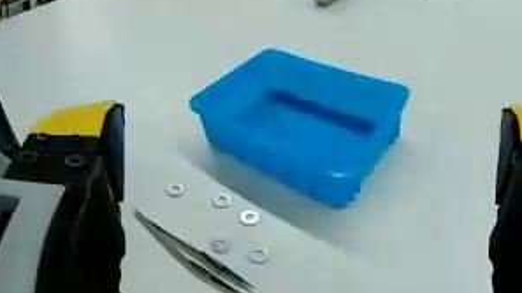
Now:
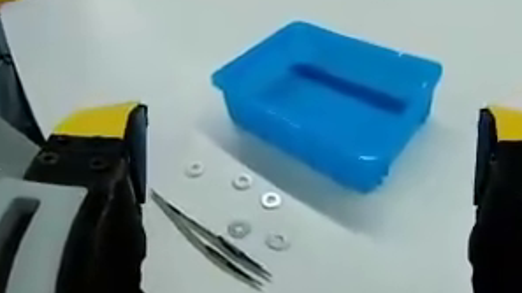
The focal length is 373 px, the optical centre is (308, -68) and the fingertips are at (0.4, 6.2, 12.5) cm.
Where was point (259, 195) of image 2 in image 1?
[238, 213]
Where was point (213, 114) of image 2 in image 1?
[191, 138]
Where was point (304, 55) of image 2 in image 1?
[278, 81]
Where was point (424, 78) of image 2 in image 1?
[392, 101]
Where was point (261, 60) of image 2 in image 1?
[236, 86]
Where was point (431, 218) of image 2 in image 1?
[403, 233]
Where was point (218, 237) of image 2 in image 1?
[201, 253]
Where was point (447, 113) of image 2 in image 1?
[416, 133]
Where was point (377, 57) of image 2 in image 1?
[347, 81]
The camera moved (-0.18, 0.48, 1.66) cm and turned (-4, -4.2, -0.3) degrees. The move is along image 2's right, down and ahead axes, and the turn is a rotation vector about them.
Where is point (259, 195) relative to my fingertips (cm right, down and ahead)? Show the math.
Match in image 1: (238, 213)
Lens distortion: too large to triangulate
Estimated depth: about 22.8 cm
Right of the camera: about -3.7 cm
Down from the camera: about 19.8 cm
Offset = (right, down, depth) - fingertips = (-3.7, 19.8, 22.8) - (0.4, 6.2, 12.5) = (-4.1, 13.6, 10.3) cm
If I closed now, would that point be between the fingertips? no
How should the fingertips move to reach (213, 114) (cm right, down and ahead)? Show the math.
Match in image 1: (191, 138)
Lens distortion: too large to triangulate
Estimated depth: about 31.9 cm
Right of the camera: about -9.1 cm
Down from the camera: about 17.5 cm
Offset = (right, down, depth) - fingertips = (-9.1, 17.5, 31.9) - (0.4, 6.2, 12.5) = (-9.5, 11.3, 19.4) cm
If I closed now, would that point be between the fingertips? no
